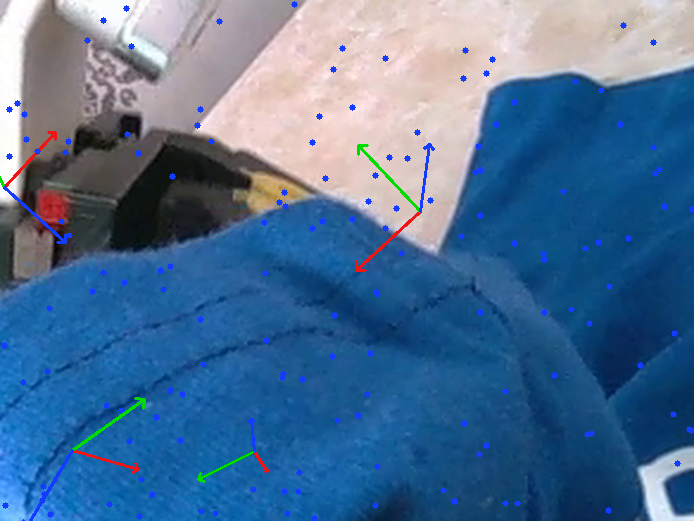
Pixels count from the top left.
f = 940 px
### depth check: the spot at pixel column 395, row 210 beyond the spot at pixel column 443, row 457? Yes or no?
yes

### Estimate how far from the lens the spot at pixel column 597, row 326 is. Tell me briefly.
Roughly 34.8cm.

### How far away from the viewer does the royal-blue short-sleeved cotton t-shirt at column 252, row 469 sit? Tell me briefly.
Approximately 7.3cm.

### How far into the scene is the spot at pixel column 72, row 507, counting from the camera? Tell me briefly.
Close to 7.1cm.

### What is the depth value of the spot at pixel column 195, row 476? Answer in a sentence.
The depth is 7.3cm.

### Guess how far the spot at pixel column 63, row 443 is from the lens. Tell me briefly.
About 7.4cm from the camera.

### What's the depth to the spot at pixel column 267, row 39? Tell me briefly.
Approximately 78.9cm.

